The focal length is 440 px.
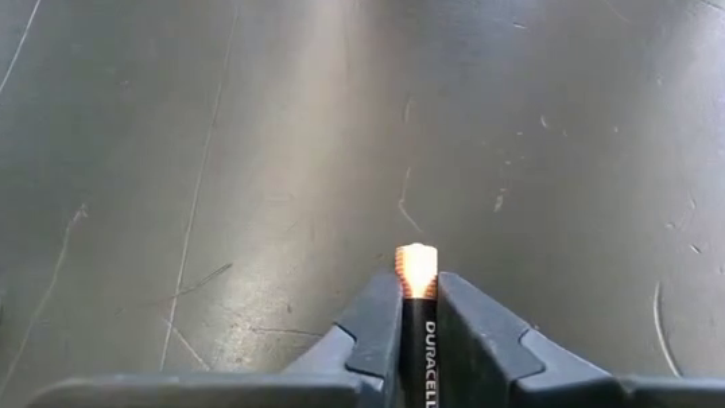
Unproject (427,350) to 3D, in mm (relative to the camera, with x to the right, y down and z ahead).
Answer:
(14, 31, 89)

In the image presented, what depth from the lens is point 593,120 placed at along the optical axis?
0.119 meters

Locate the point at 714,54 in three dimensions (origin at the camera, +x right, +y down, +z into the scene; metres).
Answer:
(0.102, -0.043, 0.123)

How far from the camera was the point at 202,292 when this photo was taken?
0.362 ft

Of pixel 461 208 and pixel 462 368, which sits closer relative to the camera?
pixel 462 368

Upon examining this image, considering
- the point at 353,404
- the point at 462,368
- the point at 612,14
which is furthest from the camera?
the point at 612,14

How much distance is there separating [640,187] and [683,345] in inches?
1.62

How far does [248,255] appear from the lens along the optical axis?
112 mm

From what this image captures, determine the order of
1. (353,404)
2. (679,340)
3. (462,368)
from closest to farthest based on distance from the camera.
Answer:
1. (353,404)
2. (462,368)
3. (679,340)

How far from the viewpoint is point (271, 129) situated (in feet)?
0.393

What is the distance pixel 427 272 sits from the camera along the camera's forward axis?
94 millimetres

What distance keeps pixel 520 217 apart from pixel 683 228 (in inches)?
1.71

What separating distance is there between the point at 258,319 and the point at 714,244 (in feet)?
0.393

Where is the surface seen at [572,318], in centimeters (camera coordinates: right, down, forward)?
(5.3, 2.9, 10.6)

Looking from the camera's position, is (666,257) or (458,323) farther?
(666,257)

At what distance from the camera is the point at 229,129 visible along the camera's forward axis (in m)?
0.120

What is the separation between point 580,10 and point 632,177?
0.052 metres

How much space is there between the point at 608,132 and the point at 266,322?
0.104m

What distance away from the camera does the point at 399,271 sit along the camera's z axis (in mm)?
97

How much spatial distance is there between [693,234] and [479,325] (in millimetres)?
77

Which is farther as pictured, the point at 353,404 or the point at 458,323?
the point at 458,323

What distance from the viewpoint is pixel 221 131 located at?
12.0cm

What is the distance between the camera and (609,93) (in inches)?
4.74
